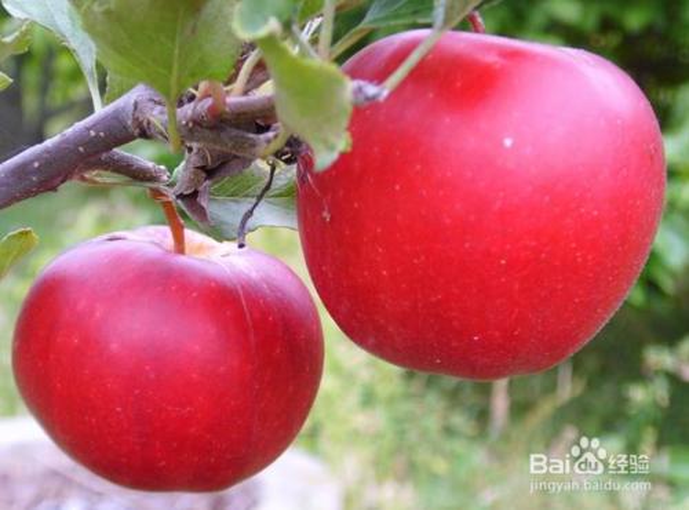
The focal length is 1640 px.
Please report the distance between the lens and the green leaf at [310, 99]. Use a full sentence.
The depth of the green leaf at [310, 99] is 12.1 inches.

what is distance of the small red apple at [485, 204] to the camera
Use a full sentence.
The z-distance from the camera to the small red apple at [485, 204] is 13.5 inches.

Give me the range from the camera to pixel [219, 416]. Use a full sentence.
Pixel [219, 416] sits 16.1 inches from the camera.

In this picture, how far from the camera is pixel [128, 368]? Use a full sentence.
The distance between the lens and pixel [128, 368] is 16.0 inches.

